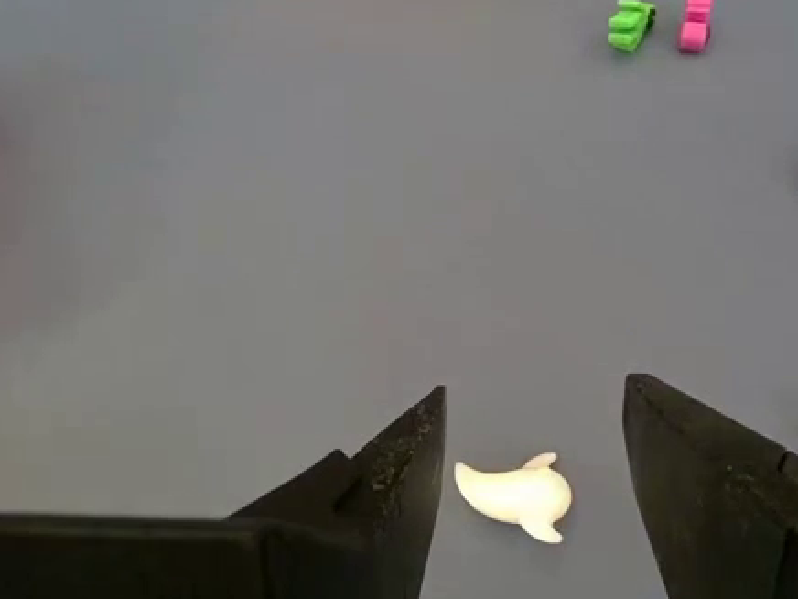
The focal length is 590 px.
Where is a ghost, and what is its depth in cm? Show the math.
Location: (515, 497)
Opposite edges: (470, 506), (572, 496)
Size in the image = √((572 − 470)² + (506 − 496)²) = 102 px
Physical size ≈ 2.6 cm
Depth = focal length × physical size / size in the image = 590 × 2.6 / 102 = 15.0 cm
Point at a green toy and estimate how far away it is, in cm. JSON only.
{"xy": [630, 24], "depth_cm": 25.3}
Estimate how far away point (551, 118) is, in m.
0.243
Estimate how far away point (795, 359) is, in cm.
17.6
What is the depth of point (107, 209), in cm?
23.2
